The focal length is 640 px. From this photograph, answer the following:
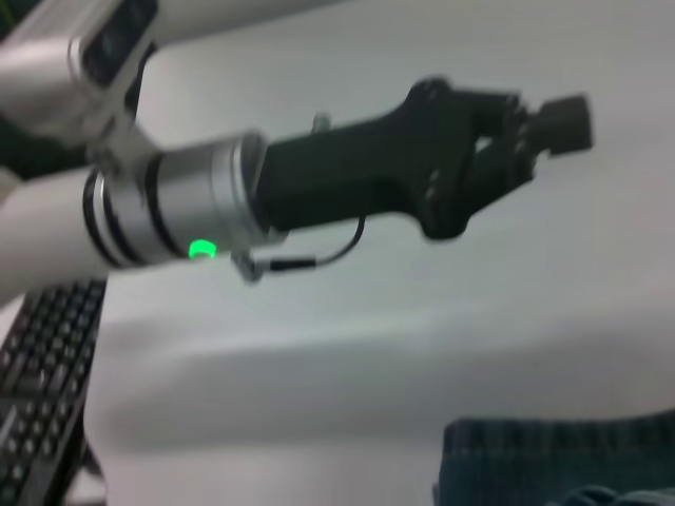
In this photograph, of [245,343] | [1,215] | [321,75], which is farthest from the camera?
[321,75]

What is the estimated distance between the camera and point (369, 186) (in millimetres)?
252

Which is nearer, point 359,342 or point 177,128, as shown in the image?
point 359,342

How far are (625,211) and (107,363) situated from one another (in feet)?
1.087

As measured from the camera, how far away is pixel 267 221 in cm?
26.9

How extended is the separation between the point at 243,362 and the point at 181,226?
0.458 ft

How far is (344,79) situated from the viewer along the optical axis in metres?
0.523

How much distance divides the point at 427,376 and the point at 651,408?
10.9cm

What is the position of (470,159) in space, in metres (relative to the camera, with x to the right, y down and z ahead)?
(0.048, -0.036, 0.241)

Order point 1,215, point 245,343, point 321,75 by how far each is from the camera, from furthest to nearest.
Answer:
point 321,75 → point 245,343 → point 1,215

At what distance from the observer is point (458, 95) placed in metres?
0.257

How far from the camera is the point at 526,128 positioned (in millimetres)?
242

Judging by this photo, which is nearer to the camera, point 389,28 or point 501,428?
point 501,428

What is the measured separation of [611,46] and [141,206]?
1.223 ft

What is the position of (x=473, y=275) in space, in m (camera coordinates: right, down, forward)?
(0.076, 0.013, 0.379)

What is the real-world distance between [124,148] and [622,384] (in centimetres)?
25.8

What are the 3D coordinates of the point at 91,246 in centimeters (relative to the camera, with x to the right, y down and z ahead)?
(-10.8, -0.4, 27.4)

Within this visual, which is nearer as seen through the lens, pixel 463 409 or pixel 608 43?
pixel 463 409

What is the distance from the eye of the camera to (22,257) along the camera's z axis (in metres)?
0.278

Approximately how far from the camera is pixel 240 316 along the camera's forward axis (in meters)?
0.403

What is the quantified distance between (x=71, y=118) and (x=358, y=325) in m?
0.202

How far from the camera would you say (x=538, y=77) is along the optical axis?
1.546 feet

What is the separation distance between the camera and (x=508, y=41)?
0.504 metres
